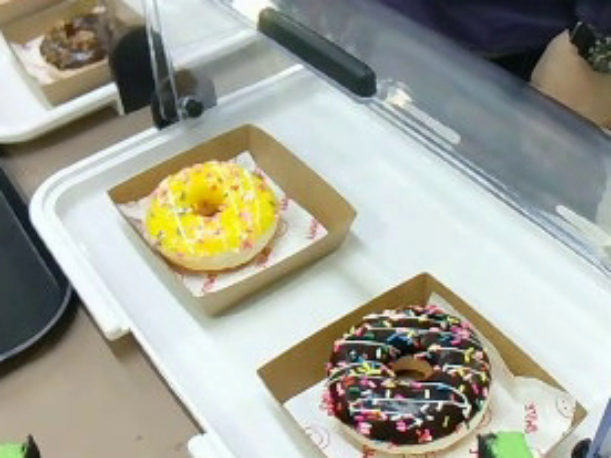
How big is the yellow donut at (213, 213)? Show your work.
Actual size ≈ 9.2 cm
Edge pixels: (147, 216), (277, 216)
Size in the image = 277 − 147 = 130 px
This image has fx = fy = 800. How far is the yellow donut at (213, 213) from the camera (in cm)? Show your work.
Distance from the camera = focal length × actual size ÷ size in the image = 800 × 9.2 ÷ 130 = 56.6 cm
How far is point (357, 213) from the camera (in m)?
0.53
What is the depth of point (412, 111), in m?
0.37
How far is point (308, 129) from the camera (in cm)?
67.1
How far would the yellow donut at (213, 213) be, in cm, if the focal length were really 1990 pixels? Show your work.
Distance from the camera = focal length × actual size ÷ size in the image = 1990 × 9.2 ÷ 130 = 140.8 cm
